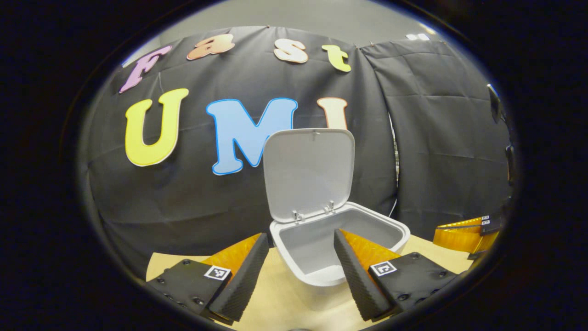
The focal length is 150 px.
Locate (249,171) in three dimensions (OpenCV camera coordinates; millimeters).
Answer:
(-185, 8, 570)

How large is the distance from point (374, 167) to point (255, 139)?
0.664 m

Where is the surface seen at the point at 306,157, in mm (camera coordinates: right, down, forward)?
(21, -27, 288)

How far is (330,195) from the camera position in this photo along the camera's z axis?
339 mm

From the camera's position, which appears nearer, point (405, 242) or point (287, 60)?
point (405, 242)

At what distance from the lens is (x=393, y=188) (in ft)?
2.693

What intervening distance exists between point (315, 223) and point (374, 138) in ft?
2.296

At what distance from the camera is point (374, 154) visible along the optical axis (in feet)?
2.513

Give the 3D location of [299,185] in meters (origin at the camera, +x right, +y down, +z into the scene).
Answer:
(0.007, 0.036, 0.297)

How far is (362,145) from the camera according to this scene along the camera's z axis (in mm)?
761

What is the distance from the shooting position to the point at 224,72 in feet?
1.460

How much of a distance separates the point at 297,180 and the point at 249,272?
0.227 m

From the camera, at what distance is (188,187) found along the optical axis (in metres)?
0.449

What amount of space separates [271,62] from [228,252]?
0.821 m

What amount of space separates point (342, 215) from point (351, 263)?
0.985 ft

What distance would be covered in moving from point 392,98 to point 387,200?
0.768 m

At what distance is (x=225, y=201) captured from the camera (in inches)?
20.86

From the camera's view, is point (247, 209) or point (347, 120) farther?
point (347, 120)

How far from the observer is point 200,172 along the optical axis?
0.472 metres

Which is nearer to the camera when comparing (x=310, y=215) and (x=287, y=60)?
(x=310, y=215)

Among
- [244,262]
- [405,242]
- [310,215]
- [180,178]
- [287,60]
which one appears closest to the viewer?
[244,262]

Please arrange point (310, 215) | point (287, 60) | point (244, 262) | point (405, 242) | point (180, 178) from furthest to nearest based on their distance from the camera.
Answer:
point (287, 60)
point (180, 178)
point (310, 215)
point (405, 242)
point (244, 262)

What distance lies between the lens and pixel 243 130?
1.739ft
